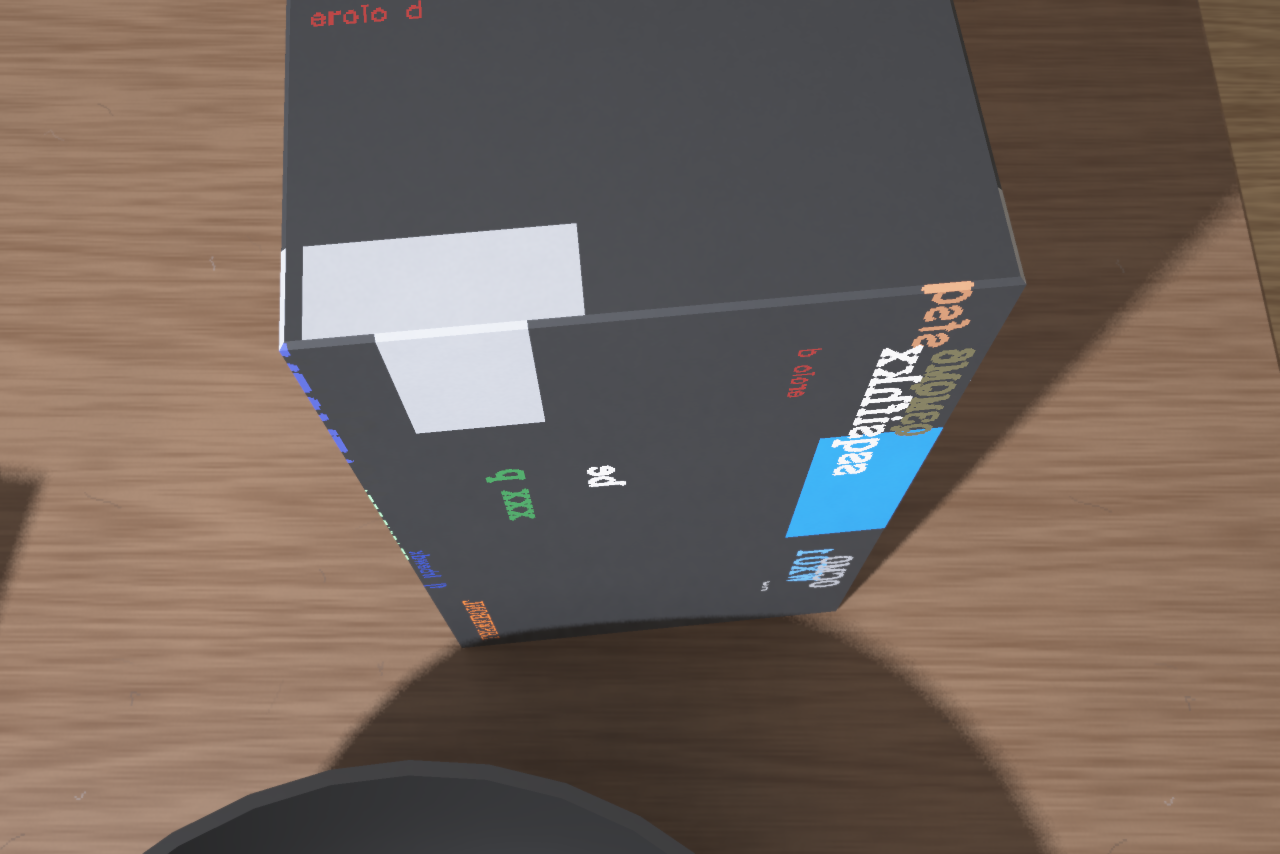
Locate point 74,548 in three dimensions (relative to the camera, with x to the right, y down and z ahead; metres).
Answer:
(-0.146, 0.031, 0.312)

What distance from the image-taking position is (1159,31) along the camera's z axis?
14.88 inches

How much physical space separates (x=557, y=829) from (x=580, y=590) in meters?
0.05

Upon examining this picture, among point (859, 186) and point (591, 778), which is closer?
point (859, 186)

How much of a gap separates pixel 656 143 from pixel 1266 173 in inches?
51.57

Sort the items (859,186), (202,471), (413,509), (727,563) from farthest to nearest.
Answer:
(202,471)
(727,563)
(413,509)
(859,186)

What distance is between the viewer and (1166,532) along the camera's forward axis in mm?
313

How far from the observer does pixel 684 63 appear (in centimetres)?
16.6

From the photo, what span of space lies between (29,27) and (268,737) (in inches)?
9.51

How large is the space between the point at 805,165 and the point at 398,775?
150mm

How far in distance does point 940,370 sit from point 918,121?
0.118 ft

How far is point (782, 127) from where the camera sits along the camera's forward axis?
162 millimetres

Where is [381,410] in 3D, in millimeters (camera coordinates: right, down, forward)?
(-36, -2, 169)

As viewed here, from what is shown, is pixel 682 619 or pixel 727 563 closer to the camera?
pixel 727 563

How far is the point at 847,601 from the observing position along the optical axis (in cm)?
30.6

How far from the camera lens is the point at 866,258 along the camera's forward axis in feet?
0.51

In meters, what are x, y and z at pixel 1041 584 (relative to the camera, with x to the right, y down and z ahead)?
(0.103, 0.040, 0.308)

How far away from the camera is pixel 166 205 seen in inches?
13.92

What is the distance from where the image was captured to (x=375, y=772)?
24.1 centimetres

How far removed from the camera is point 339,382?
15.9 cm

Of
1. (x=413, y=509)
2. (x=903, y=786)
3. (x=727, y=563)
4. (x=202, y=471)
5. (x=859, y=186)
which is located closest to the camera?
(x=859, y=186)

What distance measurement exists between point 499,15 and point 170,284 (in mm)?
208
